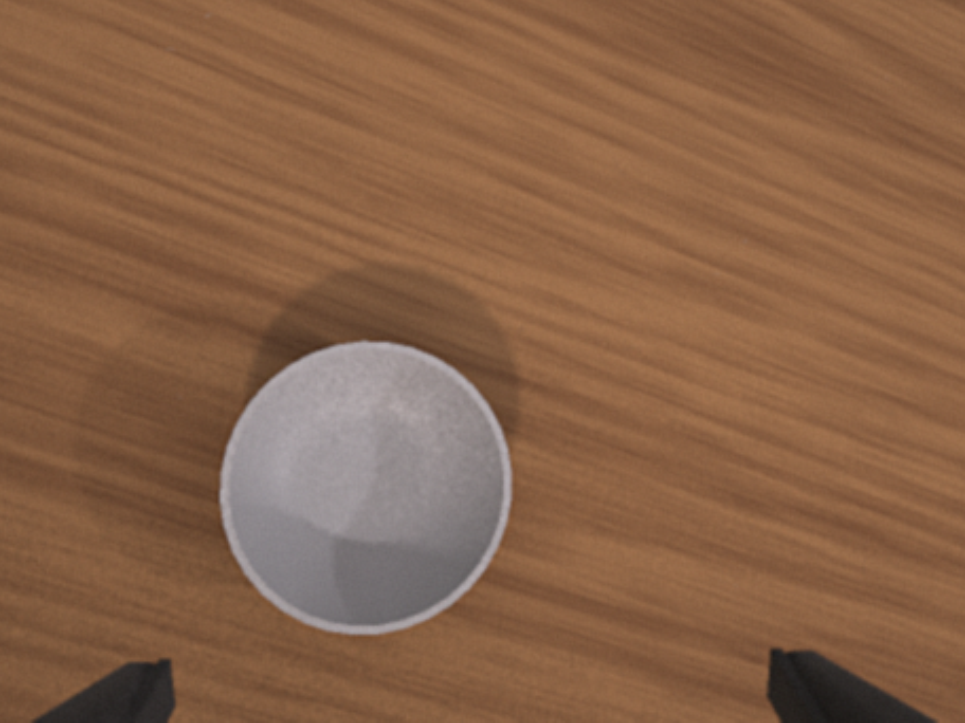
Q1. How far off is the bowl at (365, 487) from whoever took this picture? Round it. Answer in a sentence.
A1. It's about 0.34 metres away.

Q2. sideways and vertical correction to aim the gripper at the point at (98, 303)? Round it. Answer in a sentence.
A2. Shift it 0.14 metres to the left and 0.00 metres up.

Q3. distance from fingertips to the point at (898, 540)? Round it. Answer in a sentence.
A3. It's 0.35 metres.

